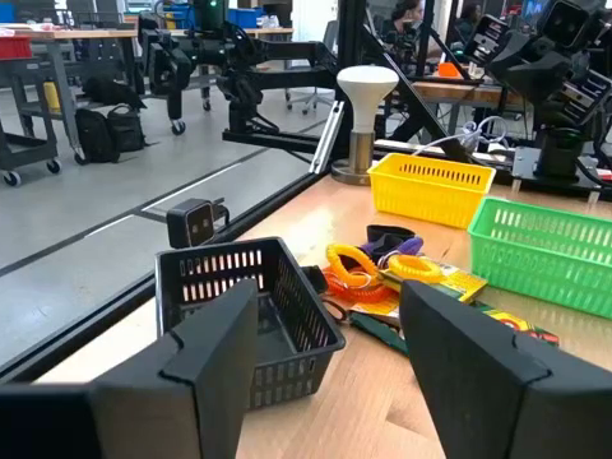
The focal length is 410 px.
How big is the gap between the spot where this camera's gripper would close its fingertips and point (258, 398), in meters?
0.183

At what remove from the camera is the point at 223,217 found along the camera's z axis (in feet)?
1.660

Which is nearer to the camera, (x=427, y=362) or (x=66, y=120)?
(x=427, y=362)

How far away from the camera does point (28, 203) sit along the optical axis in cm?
253.3

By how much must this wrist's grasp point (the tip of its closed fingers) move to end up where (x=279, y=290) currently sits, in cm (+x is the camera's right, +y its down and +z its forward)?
(-3.0, 3.4, 24.6)

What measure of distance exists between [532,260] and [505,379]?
1.157 feet

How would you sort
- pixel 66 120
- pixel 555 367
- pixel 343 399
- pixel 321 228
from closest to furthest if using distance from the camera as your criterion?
1. pixel 555 367
2. pixel 343 399
3. pixel 321 228
4. pixel 66 120

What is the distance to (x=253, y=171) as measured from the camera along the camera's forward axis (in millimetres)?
3195

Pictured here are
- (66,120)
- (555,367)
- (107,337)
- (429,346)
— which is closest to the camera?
(555,367)

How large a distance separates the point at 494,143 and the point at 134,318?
0.705 meters

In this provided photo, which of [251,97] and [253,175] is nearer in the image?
[251,97]

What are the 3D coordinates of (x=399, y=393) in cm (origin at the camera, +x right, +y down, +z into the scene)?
(6.5, 11.4, 29.0)

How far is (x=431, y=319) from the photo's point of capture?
0.287ft

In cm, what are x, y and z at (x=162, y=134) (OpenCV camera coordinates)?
(-142.2, -94.2, 405.3)

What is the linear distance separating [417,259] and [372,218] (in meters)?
0.184

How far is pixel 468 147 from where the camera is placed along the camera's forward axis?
0.732 m

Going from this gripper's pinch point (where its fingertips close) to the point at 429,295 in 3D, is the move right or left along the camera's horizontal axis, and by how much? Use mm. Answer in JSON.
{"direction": "right", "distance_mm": 20}

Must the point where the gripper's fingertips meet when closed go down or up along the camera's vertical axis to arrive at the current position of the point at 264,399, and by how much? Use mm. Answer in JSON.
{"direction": "down", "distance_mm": 92}

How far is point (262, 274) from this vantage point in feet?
1.224

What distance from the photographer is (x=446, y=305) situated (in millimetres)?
87

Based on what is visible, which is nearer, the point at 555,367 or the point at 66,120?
the point at 555,367

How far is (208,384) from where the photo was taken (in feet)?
0.211

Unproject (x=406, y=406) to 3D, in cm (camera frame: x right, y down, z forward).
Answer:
(6.7, 11.9, 28.1)

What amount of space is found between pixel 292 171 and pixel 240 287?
10.245ft

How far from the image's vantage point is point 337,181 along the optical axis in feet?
2.253

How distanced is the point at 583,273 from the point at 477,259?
0.084 metres

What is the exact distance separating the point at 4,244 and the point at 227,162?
5.520ft
